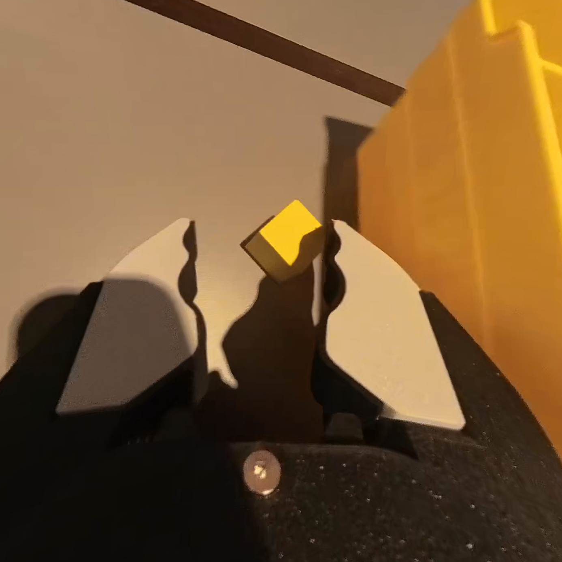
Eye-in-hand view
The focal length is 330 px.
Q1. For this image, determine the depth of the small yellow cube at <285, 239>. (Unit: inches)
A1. 5.3 inches.

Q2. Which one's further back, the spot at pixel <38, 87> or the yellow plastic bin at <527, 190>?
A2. The spot at pixel <38, 87>.

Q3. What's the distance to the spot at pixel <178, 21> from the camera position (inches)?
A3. 6.4 inches.

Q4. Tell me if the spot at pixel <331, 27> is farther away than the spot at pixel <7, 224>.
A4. Yep.

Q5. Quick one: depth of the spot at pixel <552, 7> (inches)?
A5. 4.4 inches.

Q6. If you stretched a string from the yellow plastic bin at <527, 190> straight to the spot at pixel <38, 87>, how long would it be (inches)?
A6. 7.6 inches.

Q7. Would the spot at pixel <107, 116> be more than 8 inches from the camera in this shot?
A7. Nope.

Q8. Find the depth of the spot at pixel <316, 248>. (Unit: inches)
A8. 5.6 inches.

